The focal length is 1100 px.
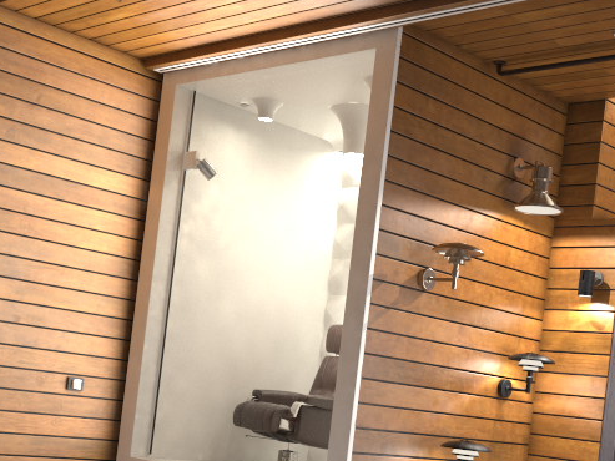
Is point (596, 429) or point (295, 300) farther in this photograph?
point (295, 300)

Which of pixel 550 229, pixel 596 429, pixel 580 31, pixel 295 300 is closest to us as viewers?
pixel 580 31

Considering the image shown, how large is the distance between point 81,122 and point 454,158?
7.75 feet

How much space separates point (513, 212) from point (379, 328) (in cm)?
141

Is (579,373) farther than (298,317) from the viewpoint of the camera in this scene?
No

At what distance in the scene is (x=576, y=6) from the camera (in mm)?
5683

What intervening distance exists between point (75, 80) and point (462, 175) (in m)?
2.49

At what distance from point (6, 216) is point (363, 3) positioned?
8.08 ft

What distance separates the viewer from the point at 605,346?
6776 millimetres

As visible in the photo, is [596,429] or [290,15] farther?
[596,429]

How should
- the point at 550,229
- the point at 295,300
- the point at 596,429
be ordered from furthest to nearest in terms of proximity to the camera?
the point at 295,300, the point at 550,229, the point at 596,429

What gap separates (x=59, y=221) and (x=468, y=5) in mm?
2869

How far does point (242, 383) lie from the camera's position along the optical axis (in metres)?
7.76

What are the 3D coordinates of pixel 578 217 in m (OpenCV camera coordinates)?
(1.71, -0.08, 7.10)

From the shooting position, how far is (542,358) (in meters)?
6.58

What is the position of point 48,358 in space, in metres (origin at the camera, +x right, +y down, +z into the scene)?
(-1.62, 0.79, 6.83)

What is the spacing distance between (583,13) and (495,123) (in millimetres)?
1122

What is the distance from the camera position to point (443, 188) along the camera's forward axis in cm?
638

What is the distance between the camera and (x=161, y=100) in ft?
24.6

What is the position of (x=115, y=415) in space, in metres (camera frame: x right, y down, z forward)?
(-1.27, 1.22, 7.18)

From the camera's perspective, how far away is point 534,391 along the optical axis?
7.05m

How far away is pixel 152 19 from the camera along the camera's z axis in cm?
662

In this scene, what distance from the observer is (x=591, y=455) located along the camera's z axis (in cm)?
668
